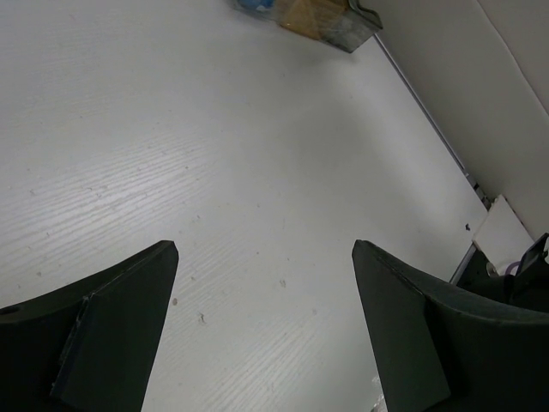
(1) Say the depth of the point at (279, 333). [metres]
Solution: 0.317 m
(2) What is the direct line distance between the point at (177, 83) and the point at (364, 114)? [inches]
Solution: 11.6 in
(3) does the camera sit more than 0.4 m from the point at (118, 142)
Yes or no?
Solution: No
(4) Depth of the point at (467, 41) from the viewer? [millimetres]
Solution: 595 mm
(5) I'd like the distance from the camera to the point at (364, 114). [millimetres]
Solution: 522 mm
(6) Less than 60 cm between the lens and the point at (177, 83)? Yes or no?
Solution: Yes
